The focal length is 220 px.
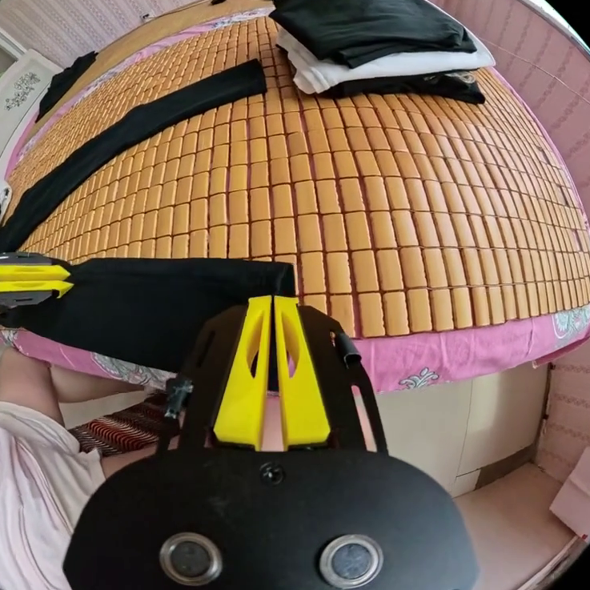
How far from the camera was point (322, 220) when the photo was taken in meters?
0.19

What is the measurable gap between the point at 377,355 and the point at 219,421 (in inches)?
5.63

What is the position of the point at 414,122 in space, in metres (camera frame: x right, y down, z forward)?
(0.141, -0.197, 0.194)

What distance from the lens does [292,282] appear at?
0.590ft

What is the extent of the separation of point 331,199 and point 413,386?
0.19m

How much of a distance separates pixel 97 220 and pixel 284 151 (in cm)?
25.7

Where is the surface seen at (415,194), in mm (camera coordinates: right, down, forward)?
(112, -91, 180)

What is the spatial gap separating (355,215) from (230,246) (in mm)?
111

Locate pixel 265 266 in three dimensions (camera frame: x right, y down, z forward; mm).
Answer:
(-24, -23, 182)

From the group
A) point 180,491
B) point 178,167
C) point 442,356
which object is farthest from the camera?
point 178,167

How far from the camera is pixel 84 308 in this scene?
0.651 ft

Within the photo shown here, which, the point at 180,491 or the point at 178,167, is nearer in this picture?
the point at 180,491

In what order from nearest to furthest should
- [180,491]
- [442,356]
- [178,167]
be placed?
[180,491] < [442,356] < [178,167]

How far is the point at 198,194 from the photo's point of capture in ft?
0.66

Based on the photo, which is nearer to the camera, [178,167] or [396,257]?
[396,257]

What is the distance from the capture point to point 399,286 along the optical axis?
6.69 inches

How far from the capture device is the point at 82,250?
0.21 meters

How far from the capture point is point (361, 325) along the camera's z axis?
0.17 metres

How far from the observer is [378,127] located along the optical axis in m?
0.19

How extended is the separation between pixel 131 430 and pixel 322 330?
50.6cm

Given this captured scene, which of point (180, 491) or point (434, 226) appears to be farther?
point (434, 226)

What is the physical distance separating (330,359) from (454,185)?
0.731 ft

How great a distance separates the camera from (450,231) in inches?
6.84
